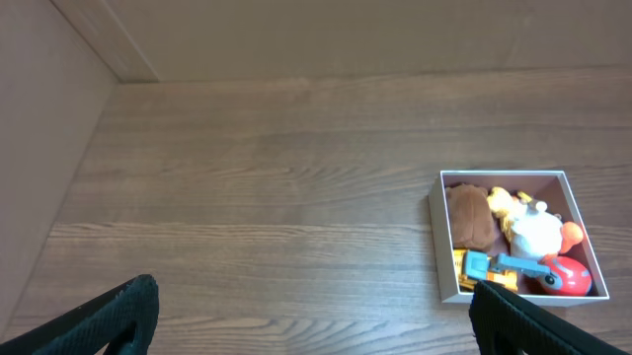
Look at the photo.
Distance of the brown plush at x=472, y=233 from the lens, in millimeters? 480
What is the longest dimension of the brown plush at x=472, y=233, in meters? 0.103
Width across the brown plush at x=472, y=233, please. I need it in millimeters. 63
